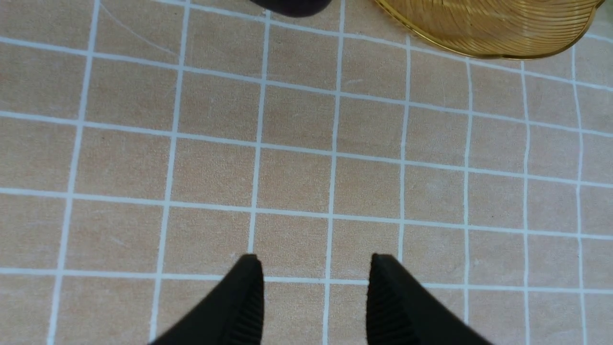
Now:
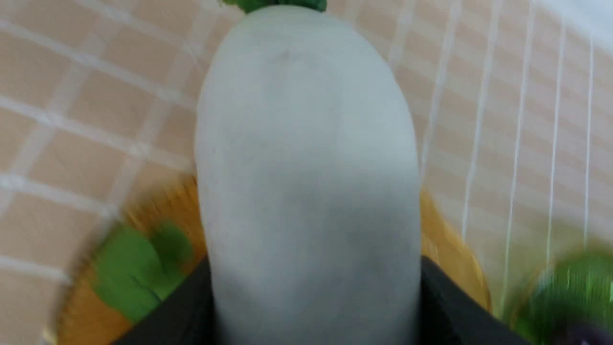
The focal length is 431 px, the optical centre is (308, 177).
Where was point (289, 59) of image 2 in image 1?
out of view
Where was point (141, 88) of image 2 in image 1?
out of view
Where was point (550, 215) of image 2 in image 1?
out of view
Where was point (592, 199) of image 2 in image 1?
out of view
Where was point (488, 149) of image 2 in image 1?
out of view
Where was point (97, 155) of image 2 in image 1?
out of view
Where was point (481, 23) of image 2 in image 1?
out of view
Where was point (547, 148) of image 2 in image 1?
out of view
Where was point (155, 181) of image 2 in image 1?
out of view
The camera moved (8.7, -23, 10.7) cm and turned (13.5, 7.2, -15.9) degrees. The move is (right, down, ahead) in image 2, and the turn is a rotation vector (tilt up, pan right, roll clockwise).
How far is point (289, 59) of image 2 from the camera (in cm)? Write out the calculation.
In image 1: out of view, so can't triangulate
Depth ≈ 8.5 cm
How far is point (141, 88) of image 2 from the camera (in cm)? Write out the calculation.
In image 1: out of view, so can't triangulate
Depth ≈ 26.6 cm
